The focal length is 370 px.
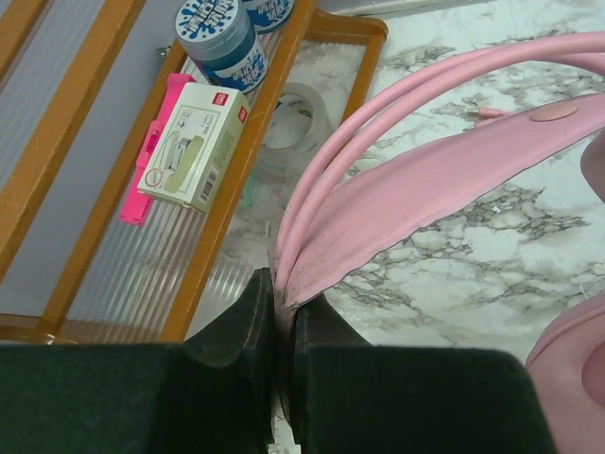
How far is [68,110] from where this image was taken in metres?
0.215

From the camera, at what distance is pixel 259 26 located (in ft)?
1.224

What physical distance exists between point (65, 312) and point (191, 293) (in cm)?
13.3

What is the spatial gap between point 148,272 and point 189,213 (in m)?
0.066

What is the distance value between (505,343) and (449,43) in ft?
1.295

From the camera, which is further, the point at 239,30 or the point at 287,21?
the point at 287,21

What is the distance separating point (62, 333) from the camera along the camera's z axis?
317 mm

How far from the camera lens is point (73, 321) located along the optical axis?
34.1 cm

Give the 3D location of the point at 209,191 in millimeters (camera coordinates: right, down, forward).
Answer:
(-84, -35, 323)

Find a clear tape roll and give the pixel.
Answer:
[294,128]

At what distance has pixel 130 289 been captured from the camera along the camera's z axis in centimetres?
33.8

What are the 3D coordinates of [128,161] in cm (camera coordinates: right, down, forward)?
(-17.8, -7.0, 36.9)

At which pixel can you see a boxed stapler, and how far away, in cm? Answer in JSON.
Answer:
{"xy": [198, 142], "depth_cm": 31.7}

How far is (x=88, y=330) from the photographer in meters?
0.332

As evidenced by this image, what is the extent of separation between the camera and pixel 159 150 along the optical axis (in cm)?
32.2

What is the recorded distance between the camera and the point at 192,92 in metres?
0.334

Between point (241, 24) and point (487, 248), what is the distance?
1.112 feet

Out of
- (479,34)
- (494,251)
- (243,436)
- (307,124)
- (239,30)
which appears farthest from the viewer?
(479,34)
